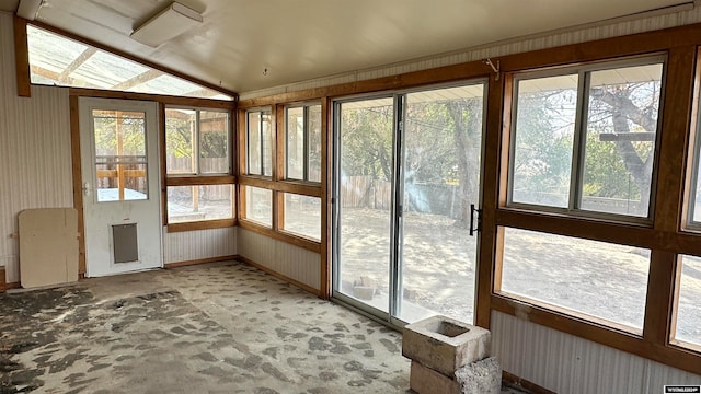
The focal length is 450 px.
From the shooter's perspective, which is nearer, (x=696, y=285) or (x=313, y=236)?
(x=696, y=285)

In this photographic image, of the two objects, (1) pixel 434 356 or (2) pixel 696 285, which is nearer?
(2) pixel 696 285

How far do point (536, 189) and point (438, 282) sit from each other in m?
1.12

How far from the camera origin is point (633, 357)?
8.04 feet

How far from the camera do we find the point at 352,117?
14.5 feet

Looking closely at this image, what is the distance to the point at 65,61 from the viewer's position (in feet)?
16.6

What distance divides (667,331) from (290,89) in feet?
13.5

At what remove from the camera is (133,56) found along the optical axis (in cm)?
538

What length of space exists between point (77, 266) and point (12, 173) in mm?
1218

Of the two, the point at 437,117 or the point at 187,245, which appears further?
the point at 187,245

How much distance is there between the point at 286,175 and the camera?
214 inches

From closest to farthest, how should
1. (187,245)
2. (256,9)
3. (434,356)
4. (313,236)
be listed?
(434,356), (256,9), (313,236), (187,245)

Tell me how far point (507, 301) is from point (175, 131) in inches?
184

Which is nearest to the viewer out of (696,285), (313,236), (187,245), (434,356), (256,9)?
(696,285)

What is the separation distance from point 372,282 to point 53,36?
440 centimetres

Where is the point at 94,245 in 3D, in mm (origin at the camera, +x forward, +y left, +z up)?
(5387, 3069, -585)

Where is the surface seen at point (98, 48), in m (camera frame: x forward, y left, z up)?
(5.18, 2.92, 1.71)

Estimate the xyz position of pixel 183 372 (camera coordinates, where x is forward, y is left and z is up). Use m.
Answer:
(3.13, 1.17, -1.23)

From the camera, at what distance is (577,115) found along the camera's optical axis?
2688 millimetres

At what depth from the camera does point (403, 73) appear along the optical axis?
3.69m

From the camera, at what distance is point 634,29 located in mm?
2322

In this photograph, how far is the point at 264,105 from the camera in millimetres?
5609

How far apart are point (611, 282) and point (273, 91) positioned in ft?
13.6
